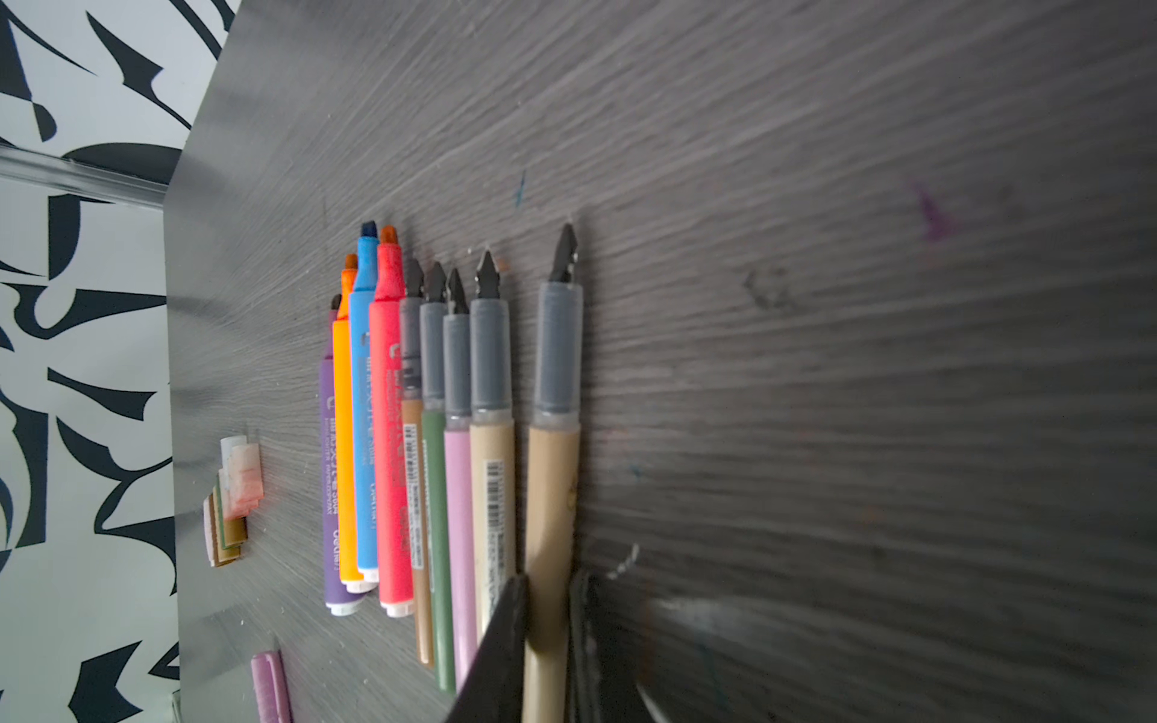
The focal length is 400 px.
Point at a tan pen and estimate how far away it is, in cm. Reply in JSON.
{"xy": [555, 488], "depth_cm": 9.3}
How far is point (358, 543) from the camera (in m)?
0.145
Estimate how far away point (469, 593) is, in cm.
11.0
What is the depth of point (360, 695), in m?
0.180
